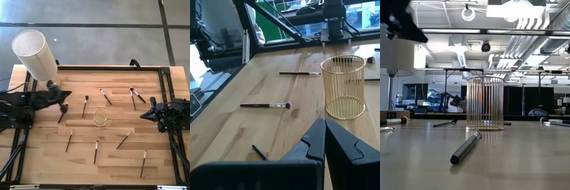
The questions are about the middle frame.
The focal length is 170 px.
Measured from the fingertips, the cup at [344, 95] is 21 cm away.
